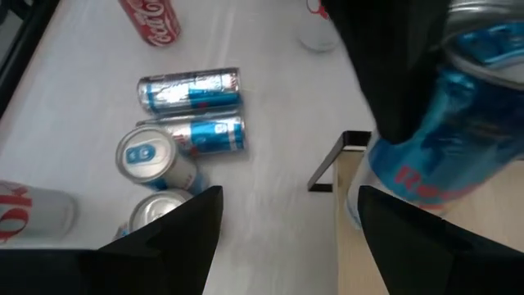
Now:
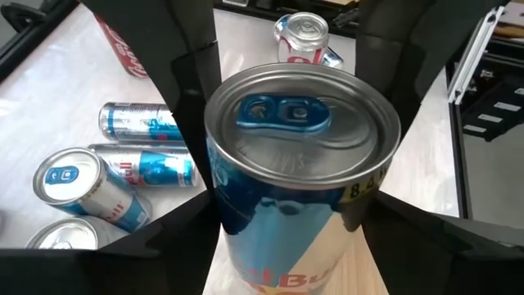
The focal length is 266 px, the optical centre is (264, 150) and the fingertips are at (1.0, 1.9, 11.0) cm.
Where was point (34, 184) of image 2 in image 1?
[118, 166]
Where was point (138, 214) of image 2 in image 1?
[200, 181]
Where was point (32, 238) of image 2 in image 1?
[131, 214]
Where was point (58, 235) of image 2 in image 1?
[152, 209]
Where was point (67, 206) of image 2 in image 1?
[153, 182]
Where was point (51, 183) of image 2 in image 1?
[133, 163]
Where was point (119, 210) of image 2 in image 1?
[189, 179]
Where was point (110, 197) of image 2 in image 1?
[183, 169]
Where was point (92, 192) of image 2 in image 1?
[171, 166]
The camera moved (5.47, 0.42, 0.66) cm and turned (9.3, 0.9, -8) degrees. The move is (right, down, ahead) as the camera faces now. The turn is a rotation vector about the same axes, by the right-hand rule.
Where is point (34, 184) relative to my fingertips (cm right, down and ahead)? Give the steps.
In image 1: (118, 166)
Lens distortion: small
With the camera's turn undone = (118, 166) rotated by (-9.3, -0.9, 8) degrees = (106, 189)
Shift in x = 106 - 34 = 72 px
Pixels from centre = 106 - 264 = -158 px
Depth = (focal length * move right - pixels from centre * move ahead) / shift = (266 * 5.47 - (-158) * 0.66) / 72 = (1455.02 - (-104.28)) / 72 = 1559.3 / 72 = 21.7 cm
Right of the camera ≈ -19.0 cm
Down from the camera ≈ 2.9 cm
From the fingertips = (right, down, depth) - fingertips = (-19.0, 2.9, 21.7) - (1.0, 1.9, 11.0) = (-20.0, 1.0, 10.7) cm
Between the fingers? no
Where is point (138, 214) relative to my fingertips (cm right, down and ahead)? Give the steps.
In image 1: (200, 181)
Lens distortion: small
With the camera's turn undone = (200, 181) rotated by (-9.3, -0.9, 8) degrees = (187, 216)
Shift in x = 187 - 138 = 49 px
Pixels from centre = 187 - 264 = -77 px
Depth = (focal length * move right - pixels from centre * move ahead) / shift = (266 * 5.47 - (-77) * 0.66) / 49 = (1455.02 - (-50.82)) / 49 = 1505.84 / 49 = 30.7 cm
Right of the camera = (x - centre x) * depth / focal length = (138 - 264) * 30.7 / 266 = -14.5 cm
Down from the camera = (y - centre y) * depth / focal length = (214 - 150) * 30.7 / 266 = 7.4 cm
From the fingertips = (right, down, depth) - fingertips = (-14.5, 7.4, 30.7) - (1.0, 1.9, 11.0) = (-15.5, 5.5, 19.7) cm
Between the fingers? no
